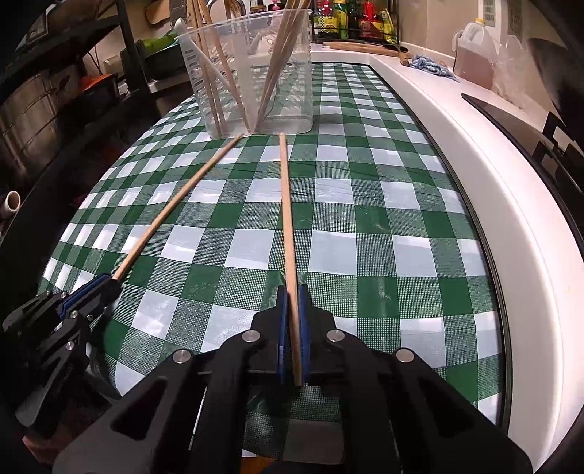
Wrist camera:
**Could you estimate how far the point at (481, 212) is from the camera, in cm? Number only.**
12.4

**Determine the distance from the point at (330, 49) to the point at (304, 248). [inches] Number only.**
29.8

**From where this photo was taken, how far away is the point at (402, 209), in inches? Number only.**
6.5

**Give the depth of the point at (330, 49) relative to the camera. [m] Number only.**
0.541

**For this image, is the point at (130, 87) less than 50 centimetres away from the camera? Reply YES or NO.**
NO

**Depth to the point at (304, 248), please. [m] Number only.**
0.151

